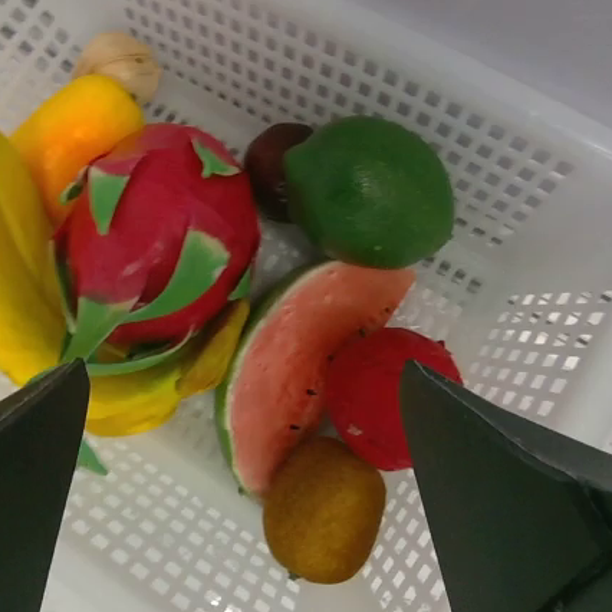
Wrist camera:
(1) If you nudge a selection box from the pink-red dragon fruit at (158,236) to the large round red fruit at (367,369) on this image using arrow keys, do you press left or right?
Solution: Right
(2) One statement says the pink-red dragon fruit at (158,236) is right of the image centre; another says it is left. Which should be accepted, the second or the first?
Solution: The second
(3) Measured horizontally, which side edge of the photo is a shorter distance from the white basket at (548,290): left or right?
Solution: Right
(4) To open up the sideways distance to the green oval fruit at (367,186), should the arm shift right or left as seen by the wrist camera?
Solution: Left
